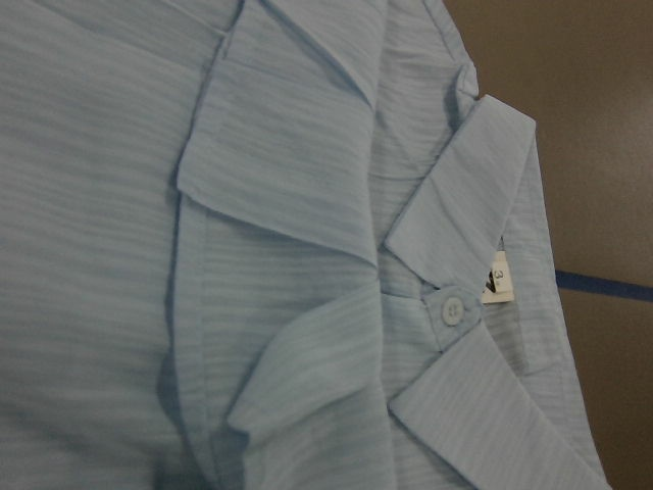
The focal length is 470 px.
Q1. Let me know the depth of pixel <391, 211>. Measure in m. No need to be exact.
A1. I'd estimate 0.20 m.

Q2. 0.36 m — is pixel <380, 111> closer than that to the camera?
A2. yes

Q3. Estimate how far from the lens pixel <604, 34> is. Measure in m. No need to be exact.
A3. I'd estimate 0.36 m.

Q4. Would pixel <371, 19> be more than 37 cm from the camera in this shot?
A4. no

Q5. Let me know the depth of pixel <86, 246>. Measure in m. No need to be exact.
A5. Somewhere near 0.14 m.

